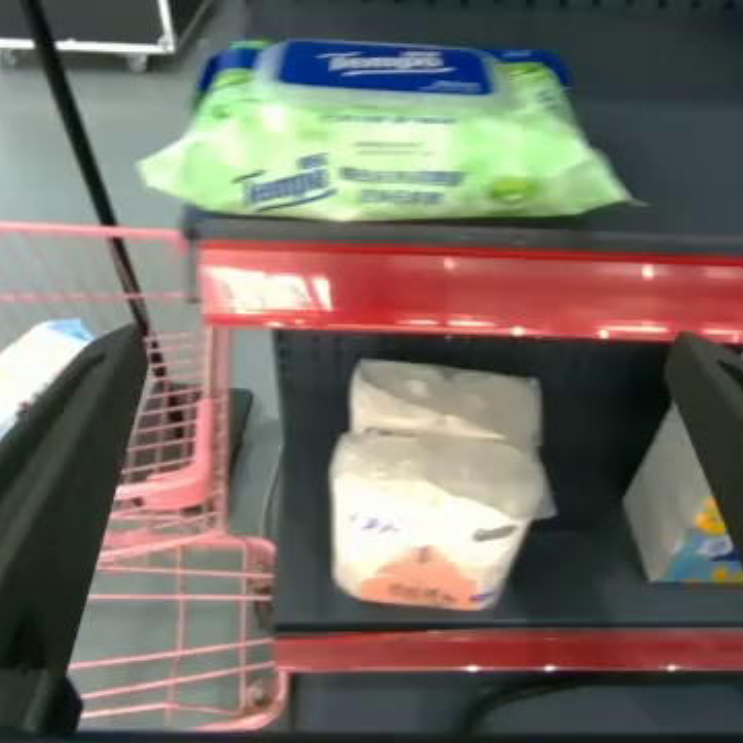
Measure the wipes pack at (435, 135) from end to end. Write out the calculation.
Actual span ≈ 16.2 cm
Edges: (190, 124), (584, 142)
Span in the image = √((584 − 190)² + (142 − 124)²) = 394 px
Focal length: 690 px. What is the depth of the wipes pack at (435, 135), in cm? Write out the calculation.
Distance from the camera = focal length × actual span ÷ span in the image = 690 × 16.2 ÷ 394 = 28.4 cm
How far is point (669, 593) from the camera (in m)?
0.641
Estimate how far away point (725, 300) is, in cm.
30.3
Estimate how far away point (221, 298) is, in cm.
30.7
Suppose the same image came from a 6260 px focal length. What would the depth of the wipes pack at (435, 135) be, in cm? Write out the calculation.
Distance from the camera = focal length × actual span ÷ span in the image = 6260 × 16.2 ÷ 394 = 257.4 cm
